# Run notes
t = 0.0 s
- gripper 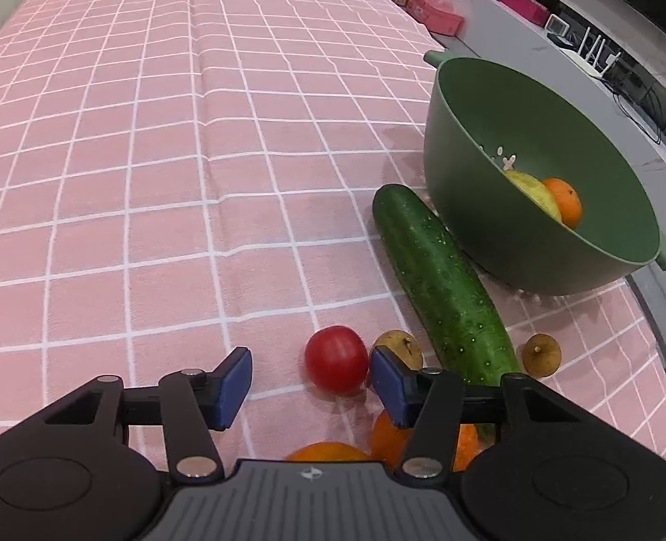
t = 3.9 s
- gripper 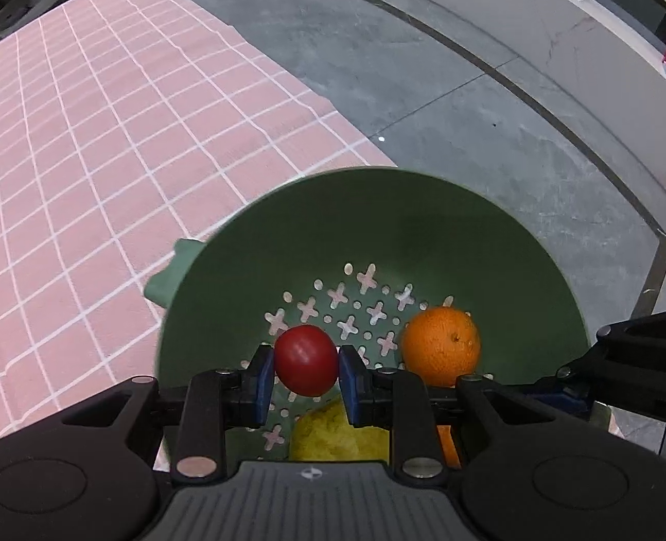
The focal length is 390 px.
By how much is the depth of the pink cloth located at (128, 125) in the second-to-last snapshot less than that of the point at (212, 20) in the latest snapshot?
13.9 centimeters
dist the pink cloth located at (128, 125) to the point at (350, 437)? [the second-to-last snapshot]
25.1 centimeters
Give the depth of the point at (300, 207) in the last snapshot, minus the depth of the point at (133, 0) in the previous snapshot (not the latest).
-18.1 centimeters
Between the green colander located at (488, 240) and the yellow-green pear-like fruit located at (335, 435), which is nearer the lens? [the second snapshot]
The yellow-green pear-like fruit
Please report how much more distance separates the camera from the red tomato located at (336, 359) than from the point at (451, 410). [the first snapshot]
8.1 centimeters
